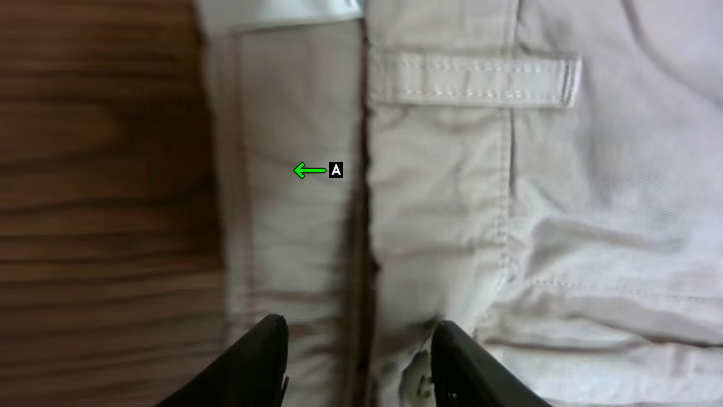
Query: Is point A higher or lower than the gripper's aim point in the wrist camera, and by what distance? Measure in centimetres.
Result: up 3.3 cm
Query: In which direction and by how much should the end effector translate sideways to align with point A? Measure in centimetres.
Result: left 1.9 cm
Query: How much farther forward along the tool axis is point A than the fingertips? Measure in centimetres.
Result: 3.2 cm
